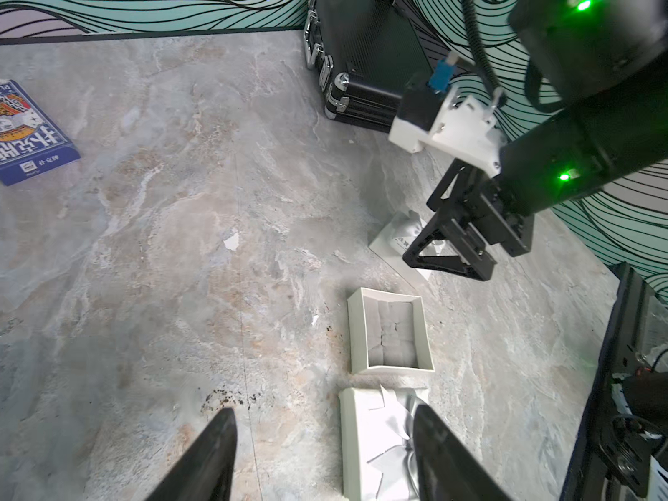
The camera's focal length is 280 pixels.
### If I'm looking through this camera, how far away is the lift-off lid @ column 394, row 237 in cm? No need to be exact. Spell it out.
thirty-four centimetres

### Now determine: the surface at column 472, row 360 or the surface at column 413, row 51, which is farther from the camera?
the surface at column 413, row 51

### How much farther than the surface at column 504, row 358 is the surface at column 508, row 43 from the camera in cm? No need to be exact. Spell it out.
twenty-one centimetres

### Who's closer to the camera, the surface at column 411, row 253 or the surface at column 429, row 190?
the surface at column 411, row 253

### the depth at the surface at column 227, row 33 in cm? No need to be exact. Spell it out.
forty-seven centimetres

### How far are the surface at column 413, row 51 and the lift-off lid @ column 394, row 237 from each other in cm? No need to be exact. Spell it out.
thirty-seven centimetres

